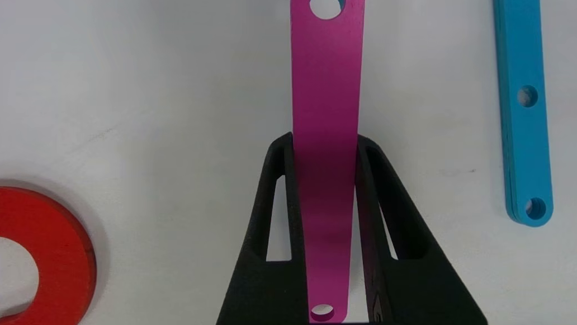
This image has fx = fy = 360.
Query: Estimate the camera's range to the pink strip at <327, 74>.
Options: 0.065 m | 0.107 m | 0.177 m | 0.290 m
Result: 0.107 m
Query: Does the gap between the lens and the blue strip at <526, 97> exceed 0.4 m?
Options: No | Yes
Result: No
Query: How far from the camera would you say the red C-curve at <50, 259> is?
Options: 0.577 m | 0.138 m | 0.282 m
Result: 0.138 m
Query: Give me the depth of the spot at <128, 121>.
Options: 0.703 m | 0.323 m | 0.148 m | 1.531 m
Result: 0.148 m
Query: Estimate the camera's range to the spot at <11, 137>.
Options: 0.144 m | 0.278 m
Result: 0.144 m
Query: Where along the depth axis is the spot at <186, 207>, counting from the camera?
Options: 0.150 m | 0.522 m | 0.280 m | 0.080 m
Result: 0.150 m
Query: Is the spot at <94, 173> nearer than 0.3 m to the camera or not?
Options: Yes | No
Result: Yes
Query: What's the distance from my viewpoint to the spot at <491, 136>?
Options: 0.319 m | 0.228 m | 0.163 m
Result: 0.163 m
